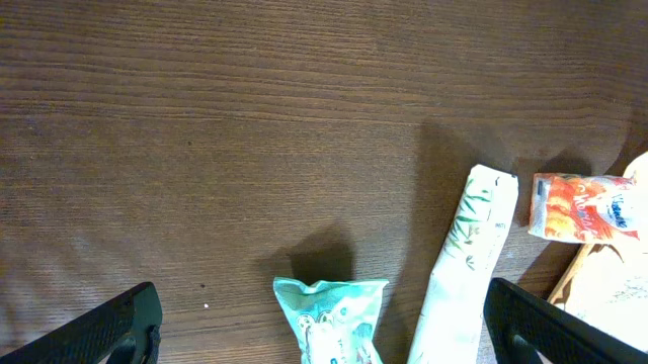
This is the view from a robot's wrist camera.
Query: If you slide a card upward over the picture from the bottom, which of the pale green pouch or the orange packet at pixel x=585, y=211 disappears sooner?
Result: The pale green pouch
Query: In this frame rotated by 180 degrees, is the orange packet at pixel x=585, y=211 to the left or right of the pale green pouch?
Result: Left
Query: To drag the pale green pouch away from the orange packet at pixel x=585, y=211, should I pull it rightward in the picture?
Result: No
